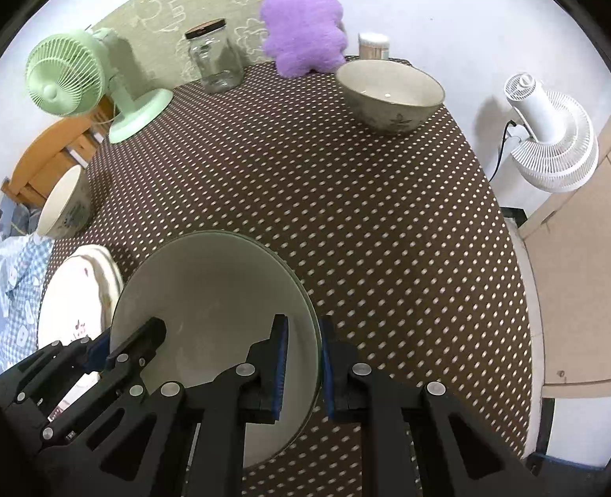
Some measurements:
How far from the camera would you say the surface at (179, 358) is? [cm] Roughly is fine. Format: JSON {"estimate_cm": 13}
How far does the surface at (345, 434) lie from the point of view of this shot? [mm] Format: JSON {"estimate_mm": 142}
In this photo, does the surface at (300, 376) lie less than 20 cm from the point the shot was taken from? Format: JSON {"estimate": true}
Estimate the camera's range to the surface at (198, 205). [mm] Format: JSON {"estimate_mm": 242}
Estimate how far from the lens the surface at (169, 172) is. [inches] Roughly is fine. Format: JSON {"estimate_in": 11}
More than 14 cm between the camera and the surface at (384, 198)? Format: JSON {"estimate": true}
